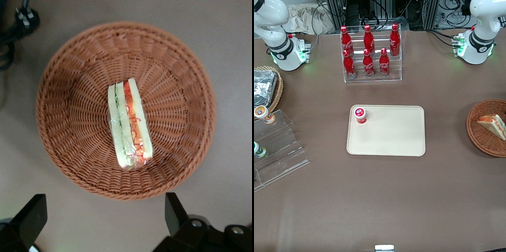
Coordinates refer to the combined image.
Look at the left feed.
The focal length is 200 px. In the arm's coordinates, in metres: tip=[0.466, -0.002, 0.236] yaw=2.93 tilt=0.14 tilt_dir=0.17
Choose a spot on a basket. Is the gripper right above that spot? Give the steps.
Basket: pixel (67, 79)
Going straight down, the gripper lands at: (132, 151)
Gap right in the picture ≈ -0.124 m
Gap up in the picture ≈ 0.094 m
Picture right, in the arm's axes = (cos(yaw), sin(yaw)) = (cos(2.93), sin(2.93)) = (-0.978, 0.210)
Picture up, in the arm's axes = (-sin(yaw), cos(yaw)) = (-0.210, -0.978)
Move = gap right × picture right + gap up × picture up = -0.124 × (-0.978, 0.210) + 0.094 × (-0.210, -0.978) = (0.102, -0.118) m
Goal = tip + move = (0.466, -0.002) + (0.102, -0.118) = (0.568, -0.120) m
Length of the move = √(0.102² + (-0.118)²) = 0.156 m
Lined up (within 0.02 m)? 0.156 ≥ 0.02, so no
